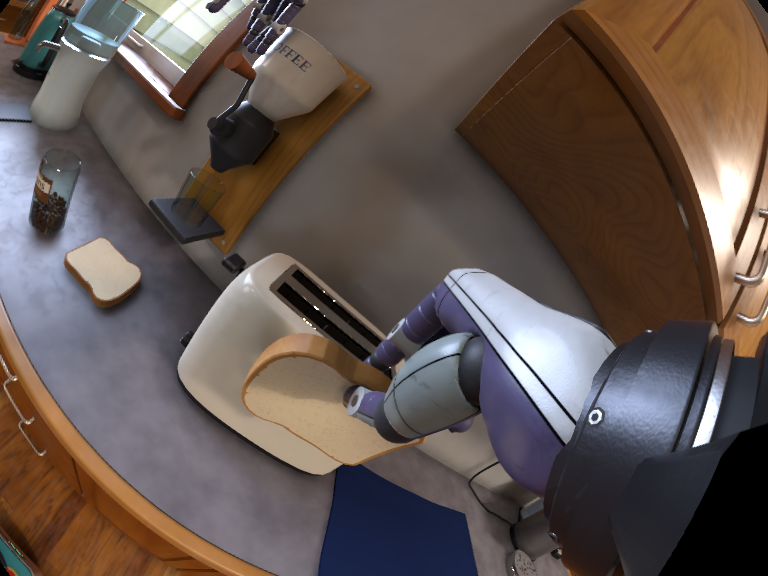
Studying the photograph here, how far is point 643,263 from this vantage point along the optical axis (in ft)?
0.73

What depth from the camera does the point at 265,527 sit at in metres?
0.22

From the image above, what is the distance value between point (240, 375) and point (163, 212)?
0.28m

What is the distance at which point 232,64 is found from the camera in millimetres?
203

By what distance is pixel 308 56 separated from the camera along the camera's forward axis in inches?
10.28

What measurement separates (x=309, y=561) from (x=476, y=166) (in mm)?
612

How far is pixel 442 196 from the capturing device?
17.36 inches

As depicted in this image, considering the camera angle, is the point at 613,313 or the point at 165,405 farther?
the point at 613,313

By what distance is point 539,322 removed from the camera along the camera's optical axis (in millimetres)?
65

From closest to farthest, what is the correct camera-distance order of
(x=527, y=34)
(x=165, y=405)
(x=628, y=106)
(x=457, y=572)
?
(x=628, y=106), (x=165, y=405), (x=457, y=572), (x=527, y=34)

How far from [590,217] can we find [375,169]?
32.4 cm

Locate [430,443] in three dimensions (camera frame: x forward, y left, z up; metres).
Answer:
(0.585, -0.108, -0.360)

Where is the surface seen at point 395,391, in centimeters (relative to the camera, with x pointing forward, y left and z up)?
(9.5, -0.4, -3.6)

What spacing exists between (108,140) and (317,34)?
571mm

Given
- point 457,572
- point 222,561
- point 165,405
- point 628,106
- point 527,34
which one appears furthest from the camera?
point 527,34

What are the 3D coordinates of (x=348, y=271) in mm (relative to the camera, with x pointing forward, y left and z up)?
(479, 60, 28)

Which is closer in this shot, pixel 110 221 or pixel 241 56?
pixel 241 56

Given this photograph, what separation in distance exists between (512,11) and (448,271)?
0.55 m

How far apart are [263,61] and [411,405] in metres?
0.41

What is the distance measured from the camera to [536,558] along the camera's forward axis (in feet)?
1.41

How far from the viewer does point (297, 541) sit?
0.760ft

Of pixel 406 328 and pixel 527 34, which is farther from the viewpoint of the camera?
pixel 527 34

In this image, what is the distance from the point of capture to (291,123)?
393mm
